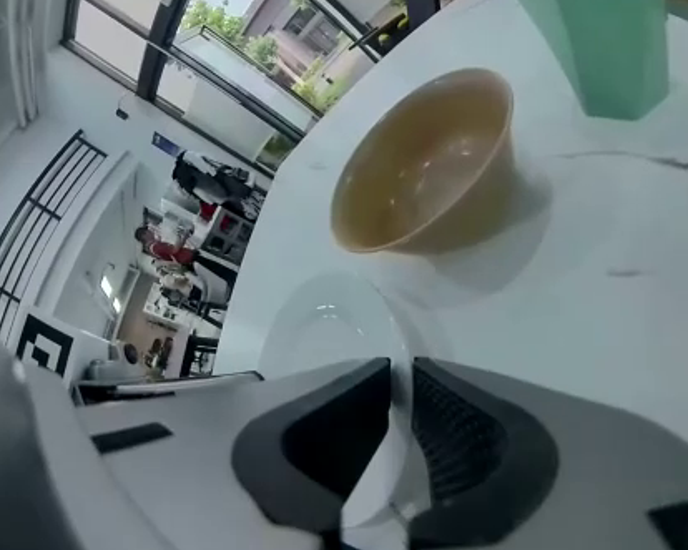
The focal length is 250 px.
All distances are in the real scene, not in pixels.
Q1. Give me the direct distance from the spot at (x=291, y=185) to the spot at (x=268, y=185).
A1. 374.9 cm

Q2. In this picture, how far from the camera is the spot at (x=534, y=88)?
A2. 10.8 cm

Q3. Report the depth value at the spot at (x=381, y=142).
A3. 16.3 cm

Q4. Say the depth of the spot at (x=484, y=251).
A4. 11.3 cm

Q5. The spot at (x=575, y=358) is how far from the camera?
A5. 6.6 cm

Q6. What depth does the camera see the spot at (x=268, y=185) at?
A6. 386.0 cm

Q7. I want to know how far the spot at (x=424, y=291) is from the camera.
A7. 13.6 cm

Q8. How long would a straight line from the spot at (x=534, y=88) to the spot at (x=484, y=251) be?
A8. 12.6 cm

